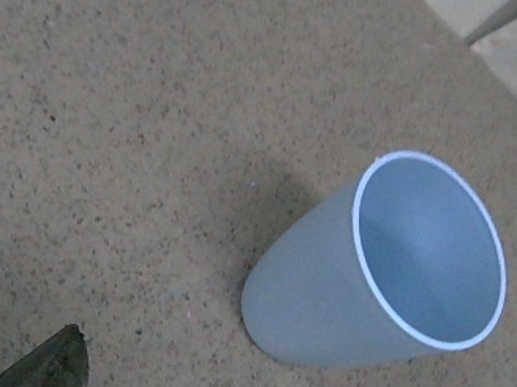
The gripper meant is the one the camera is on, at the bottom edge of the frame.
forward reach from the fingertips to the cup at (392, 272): 0.175 m.
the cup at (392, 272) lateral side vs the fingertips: Right.
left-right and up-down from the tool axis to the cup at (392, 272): Right 0.041 m, down 0.095 m.
